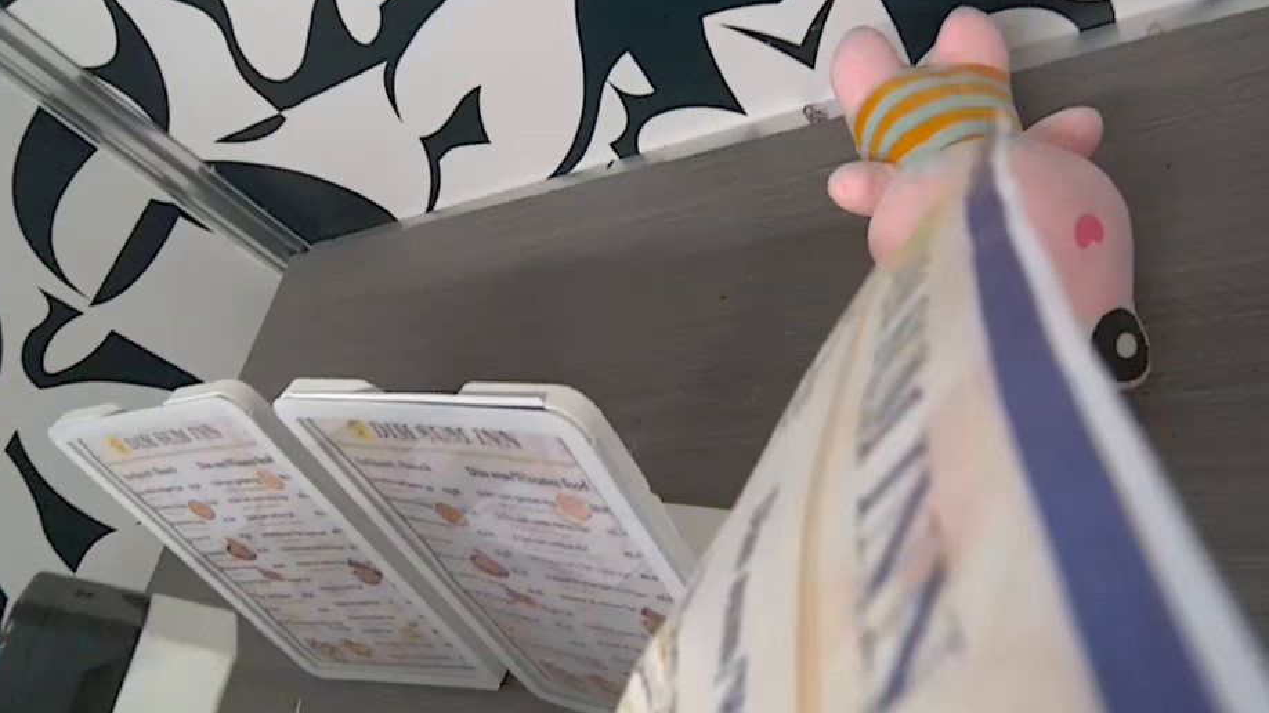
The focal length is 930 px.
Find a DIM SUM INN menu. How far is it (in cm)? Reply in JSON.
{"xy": [202, 463], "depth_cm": 43.9}
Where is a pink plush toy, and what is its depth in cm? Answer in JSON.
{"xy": [929, 112], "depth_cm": 46.0}
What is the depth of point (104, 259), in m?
0.817
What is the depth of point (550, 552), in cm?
34.9
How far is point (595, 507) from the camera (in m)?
0.309
